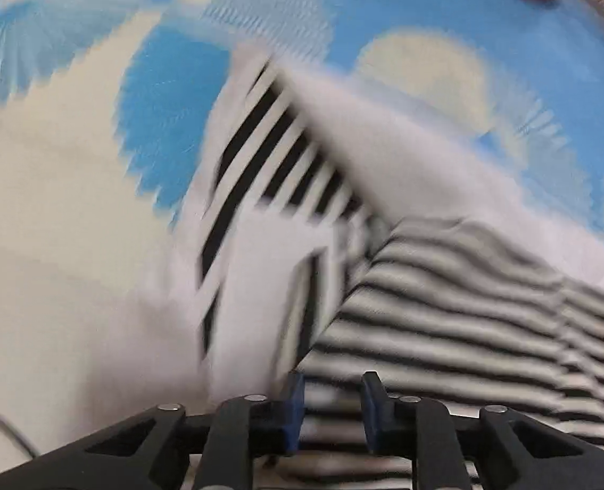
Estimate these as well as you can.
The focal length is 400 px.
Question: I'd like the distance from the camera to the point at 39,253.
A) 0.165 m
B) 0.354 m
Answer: A)

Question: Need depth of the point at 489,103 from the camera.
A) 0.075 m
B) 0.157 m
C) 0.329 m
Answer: C)

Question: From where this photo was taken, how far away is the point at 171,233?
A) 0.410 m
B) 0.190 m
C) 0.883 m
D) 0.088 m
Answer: B)

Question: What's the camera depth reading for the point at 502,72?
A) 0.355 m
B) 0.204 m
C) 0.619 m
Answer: A)

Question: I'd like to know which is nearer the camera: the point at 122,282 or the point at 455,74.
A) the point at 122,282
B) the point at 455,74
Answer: A)

